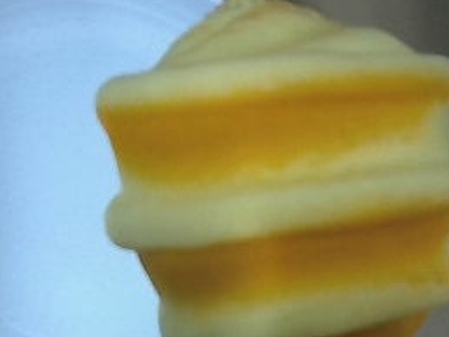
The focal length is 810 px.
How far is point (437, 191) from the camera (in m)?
0.12
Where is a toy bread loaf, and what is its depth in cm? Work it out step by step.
Position in the image: (296, 178)
Opposite edges: (111, 80), (448, 299)
Size in the image = sqrt((448 - 111)^2 + (299 - 80)^2) = 402 px
True size: about 6.0 cm
Distance = focal length * true size / size in the image = 810 * 6.0 / 402 = 12.1 cm
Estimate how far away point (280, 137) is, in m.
0.12
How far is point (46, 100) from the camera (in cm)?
30.9
